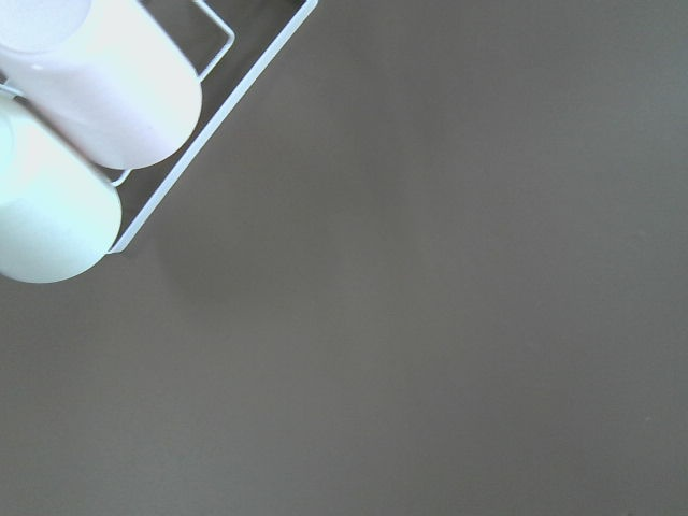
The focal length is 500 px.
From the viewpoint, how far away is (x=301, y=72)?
38.2 centimetres

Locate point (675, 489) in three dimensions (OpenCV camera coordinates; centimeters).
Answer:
(26.1, 18.0, 39.1)

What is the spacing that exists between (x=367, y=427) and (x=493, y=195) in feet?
0.670

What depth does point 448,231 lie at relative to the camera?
38.4 cm

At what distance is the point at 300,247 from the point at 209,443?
17.1 cm

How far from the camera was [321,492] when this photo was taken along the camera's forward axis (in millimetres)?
392

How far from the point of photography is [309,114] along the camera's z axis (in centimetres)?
38.1

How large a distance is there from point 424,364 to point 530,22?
27.8 centimetres

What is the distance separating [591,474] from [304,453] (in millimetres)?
226

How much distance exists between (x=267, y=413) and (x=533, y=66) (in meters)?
0.340

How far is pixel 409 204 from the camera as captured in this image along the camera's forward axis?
0.382 meters

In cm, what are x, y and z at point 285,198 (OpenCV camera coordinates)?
(-4.5, -4.8, 38.1)

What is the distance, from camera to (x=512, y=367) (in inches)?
15.22

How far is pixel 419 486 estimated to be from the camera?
390 millimetres

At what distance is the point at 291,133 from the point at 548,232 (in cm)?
21.1

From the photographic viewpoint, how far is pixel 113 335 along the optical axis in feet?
1.290

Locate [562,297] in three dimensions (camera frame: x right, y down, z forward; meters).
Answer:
(0.169, 0.028, 0.387)

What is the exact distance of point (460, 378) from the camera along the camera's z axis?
38.6cm
